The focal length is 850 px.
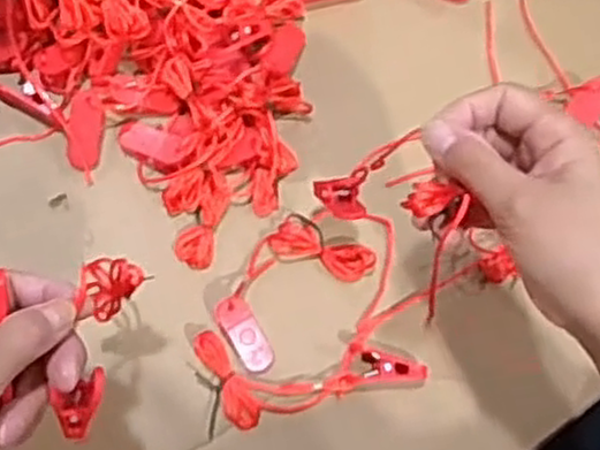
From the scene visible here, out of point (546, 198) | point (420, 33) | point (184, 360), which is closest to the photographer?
point (546, 198)

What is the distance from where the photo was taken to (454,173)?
0.396 metres

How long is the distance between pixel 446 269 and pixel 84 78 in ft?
0.879

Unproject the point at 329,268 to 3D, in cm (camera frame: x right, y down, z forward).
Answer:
(1.8, 2.8, 54.8)

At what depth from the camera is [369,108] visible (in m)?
0.586

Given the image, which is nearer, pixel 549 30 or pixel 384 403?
pixel 384 403

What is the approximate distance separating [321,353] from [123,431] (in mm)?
131

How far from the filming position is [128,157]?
0.550m

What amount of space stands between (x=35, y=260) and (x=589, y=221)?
330 millimetres

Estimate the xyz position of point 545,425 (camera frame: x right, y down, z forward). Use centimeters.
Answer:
(15.2, 12.5, 55.7)

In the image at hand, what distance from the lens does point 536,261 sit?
37.8 centimetres

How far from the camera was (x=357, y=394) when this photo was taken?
1.771 ft

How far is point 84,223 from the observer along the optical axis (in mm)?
540

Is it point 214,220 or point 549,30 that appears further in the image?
point 549,30

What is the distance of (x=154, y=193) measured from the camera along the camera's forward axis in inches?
21.64

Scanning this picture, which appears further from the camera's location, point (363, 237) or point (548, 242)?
point (363, 237)

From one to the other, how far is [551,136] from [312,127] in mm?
218

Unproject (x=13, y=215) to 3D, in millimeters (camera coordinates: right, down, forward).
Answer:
(-186, -6, 538)

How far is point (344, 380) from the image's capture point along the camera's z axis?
0.531 m

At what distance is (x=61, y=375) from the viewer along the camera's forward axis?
1.180 feet

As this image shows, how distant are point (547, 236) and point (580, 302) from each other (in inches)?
1.22

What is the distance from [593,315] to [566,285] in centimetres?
1.7

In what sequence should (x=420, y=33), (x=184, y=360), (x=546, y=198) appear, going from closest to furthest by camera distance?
(x=546, y=198) → (x=184, y=360) → (x=420, y=33)
